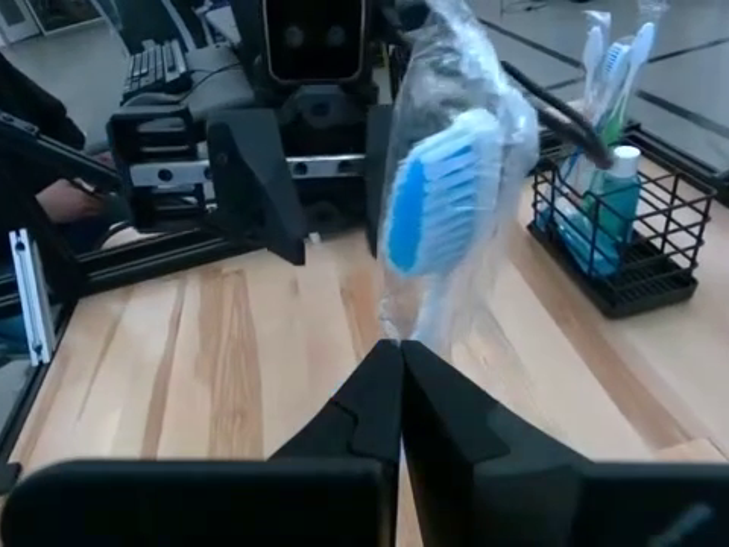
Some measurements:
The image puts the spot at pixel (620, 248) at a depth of 43.6 cm.
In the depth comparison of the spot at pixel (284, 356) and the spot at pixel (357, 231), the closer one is the spot at pixel (284, 356).
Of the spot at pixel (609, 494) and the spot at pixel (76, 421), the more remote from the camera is the spot at pixel (76, 421).
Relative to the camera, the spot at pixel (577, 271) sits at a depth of 45.6 cm.
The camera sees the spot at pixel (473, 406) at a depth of 7.2 cm.
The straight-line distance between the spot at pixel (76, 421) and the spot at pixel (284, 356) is 19.9 cm.
